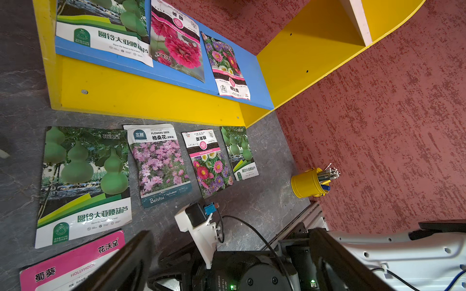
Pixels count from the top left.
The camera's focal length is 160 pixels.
The hollyhock bag at (175, 36) — how far ahead of the fingertips along the approach axis in m? Just the number.
0.333
how much sideways and how much vertical for the gripper to target the hollyhock bag at (175, 36)
(in m) Just the number. Use signs: + is left and up.
[+0.115, +0.121]
